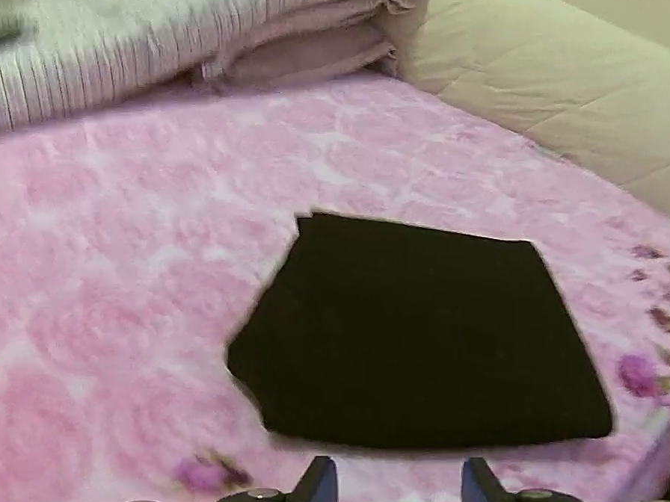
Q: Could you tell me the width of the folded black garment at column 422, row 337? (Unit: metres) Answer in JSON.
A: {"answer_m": 0.270}
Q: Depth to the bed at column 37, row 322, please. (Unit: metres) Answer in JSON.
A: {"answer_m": 0.407}
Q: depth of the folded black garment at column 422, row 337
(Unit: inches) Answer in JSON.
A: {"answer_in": 16.1}
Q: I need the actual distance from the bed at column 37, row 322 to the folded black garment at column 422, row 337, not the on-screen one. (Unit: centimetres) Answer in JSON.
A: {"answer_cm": 32.8}
